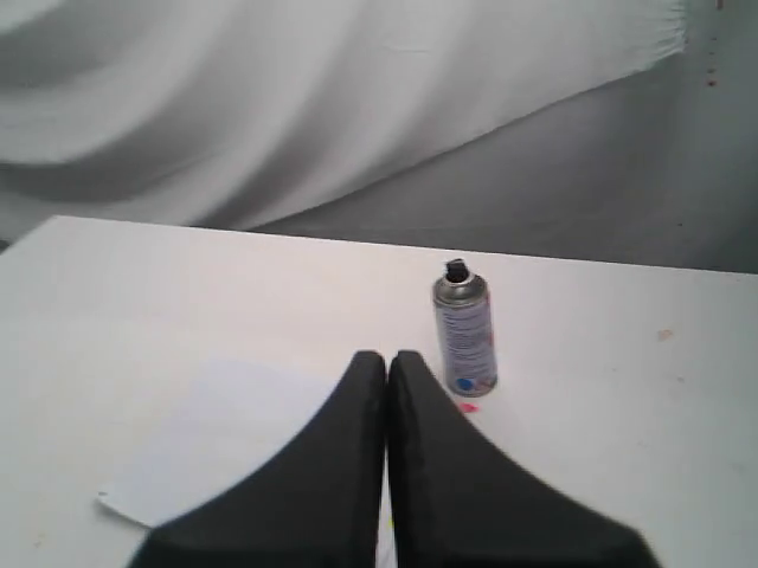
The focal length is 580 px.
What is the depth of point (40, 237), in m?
1.144
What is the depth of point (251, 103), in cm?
114.4
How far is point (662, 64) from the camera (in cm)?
88.5
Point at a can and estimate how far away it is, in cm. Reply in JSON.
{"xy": [464, 333], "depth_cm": 59.7}
